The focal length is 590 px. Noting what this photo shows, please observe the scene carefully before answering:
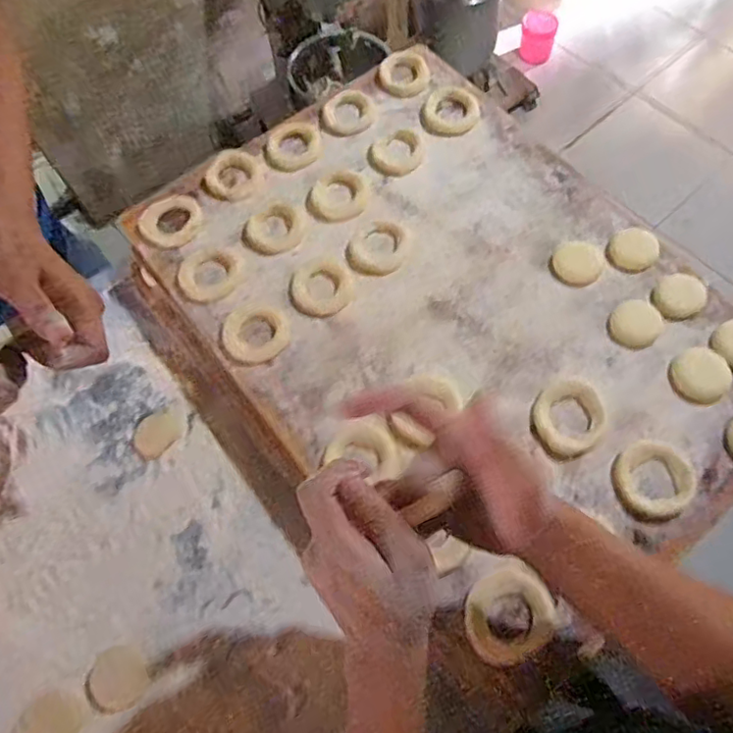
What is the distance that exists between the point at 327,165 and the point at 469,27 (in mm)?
1270

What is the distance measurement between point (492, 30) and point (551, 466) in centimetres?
156.4

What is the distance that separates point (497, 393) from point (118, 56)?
172.1 centimetres

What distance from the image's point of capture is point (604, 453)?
1.686 feet

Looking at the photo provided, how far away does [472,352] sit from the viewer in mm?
567

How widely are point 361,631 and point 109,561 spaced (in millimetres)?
326

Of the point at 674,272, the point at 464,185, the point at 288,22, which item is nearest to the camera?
the point at 674,272

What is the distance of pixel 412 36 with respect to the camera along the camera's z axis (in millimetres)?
1761

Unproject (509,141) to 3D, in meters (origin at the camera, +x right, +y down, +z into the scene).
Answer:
(0.164, -0.256, 0.672)

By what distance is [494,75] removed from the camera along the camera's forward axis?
1.863m

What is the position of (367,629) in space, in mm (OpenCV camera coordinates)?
(1, 151, 337)

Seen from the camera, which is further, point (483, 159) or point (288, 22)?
point (288, 22)

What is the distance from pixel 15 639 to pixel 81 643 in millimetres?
56

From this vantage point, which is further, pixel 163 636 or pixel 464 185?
pixel 464 185

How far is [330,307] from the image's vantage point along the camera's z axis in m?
0.597

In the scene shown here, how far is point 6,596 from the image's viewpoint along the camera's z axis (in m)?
0.545

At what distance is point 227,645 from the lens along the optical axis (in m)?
0.523

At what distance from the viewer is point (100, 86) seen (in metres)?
1.754

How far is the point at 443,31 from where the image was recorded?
1.702 m

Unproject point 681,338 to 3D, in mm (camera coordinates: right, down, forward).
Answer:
(305, -27, 557)

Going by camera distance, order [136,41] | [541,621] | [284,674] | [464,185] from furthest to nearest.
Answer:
[136,41], [464,185], [284,674], [541,621]

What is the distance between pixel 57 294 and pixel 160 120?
64.71 inches

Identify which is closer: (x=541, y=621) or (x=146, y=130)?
(x=541, y=621)
